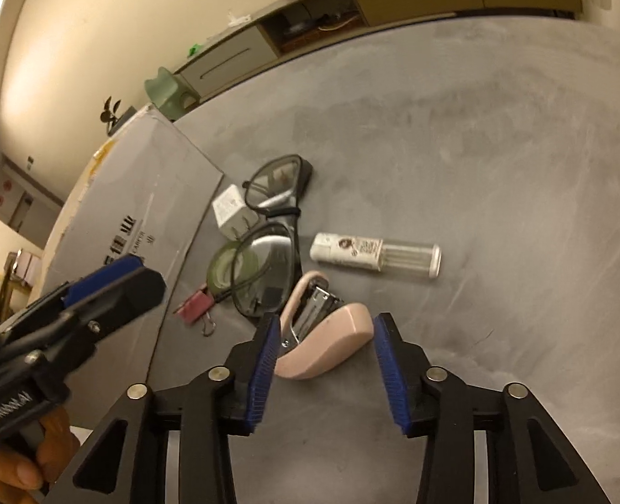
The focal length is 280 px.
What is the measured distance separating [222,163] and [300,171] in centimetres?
16.0

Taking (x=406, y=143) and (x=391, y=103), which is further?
(x=391, y=103)

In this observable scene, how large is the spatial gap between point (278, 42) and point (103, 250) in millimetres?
1474

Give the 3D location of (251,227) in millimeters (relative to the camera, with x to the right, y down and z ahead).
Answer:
(-49, -20, 231)

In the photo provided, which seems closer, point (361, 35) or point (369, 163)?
point (369, 163)

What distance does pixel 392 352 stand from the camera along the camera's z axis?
8.7cm

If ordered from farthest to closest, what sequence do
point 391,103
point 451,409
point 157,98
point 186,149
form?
point 157,98
point 186,149
point 391,103
point 451,409

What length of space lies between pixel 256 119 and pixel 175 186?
154 millimetres

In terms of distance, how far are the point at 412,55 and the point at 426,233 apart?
0.240m

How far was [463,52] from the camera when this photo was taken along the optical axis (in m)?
0.218

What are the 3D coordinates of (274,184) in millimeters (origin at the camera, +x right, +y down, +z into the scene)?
(-28, -52, 213)

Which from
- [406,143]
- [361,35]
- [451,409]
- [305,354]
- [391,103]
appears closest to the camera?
[451,409]

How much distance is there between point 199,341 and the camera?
8.25 inches

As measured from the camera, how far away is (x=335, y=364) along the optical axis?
140 millimetres

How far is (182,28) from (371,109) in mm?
1926

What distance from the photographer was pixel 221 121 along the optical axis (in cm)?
39.3

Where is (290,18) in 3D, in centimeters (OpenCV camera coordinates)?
(-13.4, -135.9, 123.0)

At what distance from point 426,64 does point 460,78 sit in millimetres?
50

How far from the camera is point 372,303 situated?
0.157 m

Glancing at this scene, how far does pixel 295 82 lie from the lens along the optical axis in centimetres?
34.3

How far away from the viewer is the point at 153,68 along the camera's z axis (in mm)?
1553

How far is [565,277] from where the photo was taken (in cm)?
10.4

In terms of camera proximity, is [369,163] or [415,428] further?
[369,163]
